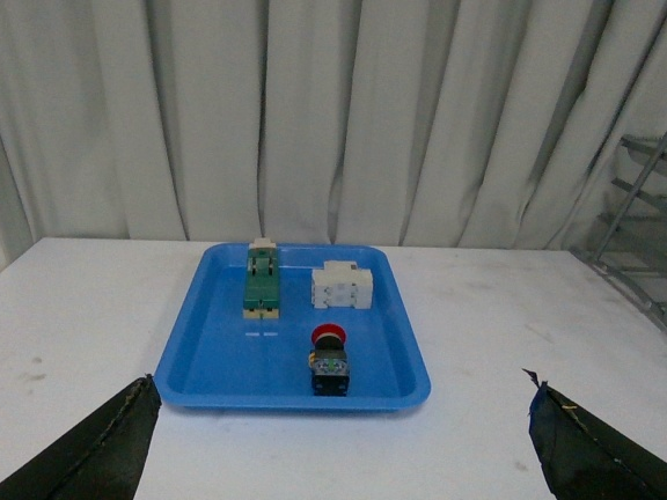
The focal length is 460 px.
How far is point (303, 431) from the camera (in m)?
0.42
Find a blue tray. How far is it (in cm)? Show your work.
Position in the image: (225, 359)
Edge pixels: (175, 325), (411, 329)
Size in the image = √((411 − 175)² + (329 − 325)²) = 236 px
Actual size ≈ 25.9 cm
Depth = focal length × actual size / size in the image = 460 × 25.9 / 236 = 50.5 cm
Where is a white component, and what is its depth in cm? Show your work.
Position in the image: (341, 284)
Edge pixels: (312, 284), (372, 284)
Size in the image = 372 − 312 = 60 px
Actual size ≈ 7.5 cm
Depth = focal length × actual size / size in the image = 460 × 7.5 / 60 = 57.5 cm
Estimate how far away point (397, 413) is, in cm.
44.4
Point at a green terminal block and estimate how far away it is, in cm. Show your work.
Position in the image: (262, 301)
Edge pixels: (246, 277), (278, 277)
Size in the image = 278 − 246 = 32 px
Actual size ≈ 4.2 cm
Depth = focal length × actual size / size in the image = 460 × 4.2 / 32 = 60.4 cm
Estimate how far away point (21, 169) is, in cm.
68.0
